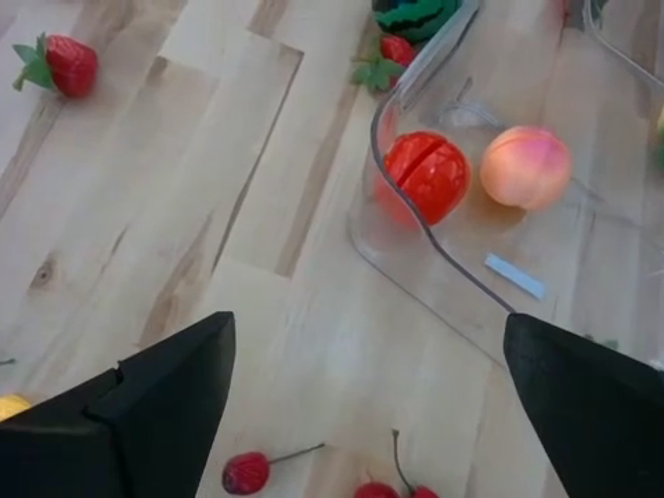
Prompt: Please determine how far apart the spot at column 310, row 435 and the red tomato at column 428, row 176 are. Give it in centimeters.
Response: About 15 centimeters.

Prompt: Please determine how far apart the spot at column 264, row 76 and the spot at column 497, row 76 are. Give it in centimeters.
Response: About 17 centimeters.

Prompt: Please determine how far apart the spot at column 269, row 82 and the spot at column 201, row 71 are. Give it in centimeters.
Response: About 4 centimeters.

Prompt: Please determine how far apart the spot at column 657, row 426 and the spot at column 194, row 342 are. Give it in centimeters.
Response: About 8 centimeters.

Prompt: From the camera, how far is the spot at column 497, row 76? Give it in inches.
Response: About 13 inches.

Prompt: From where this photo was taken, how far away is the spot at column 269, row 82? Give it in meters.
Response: About 0.30 meters.

